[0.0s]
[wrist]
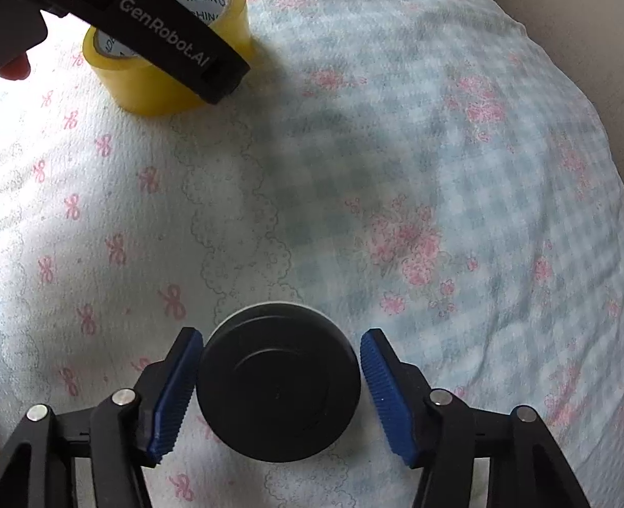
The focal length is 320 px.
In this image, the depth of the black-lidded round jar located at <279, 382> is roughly 8.6 cm.
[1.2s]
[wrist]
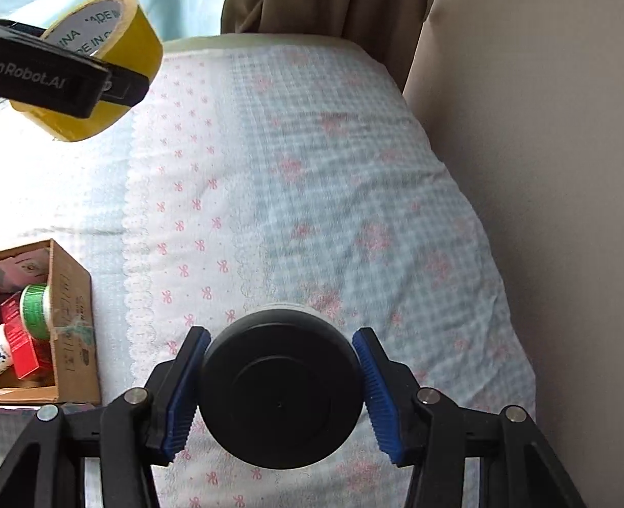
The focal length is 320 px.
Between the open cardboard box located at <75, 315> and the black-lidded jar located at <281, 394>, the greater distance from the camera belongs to the open cardboard box.
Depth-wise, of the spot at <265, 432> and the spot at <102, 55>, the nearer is the spot at <265, 432>.
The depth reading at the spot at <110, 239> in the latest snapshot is 34.9 cm.
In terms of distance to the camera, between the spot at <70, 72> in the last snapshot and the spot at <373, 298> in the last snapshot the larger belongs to the spot at <373, 298> in the last snapshot.
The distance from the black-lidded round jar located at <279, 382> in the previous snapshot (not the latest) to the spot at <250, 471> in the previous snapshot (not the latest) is 7.2 cm.
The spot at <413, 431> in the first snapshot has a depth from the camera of 6.7 cm.
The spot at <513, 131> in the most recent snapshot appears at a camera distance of 48.3 cm.
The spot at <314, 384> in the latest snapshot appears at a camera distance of 8.5 cm.
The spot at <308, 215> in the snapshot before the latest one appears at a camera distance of 14.2 cm.
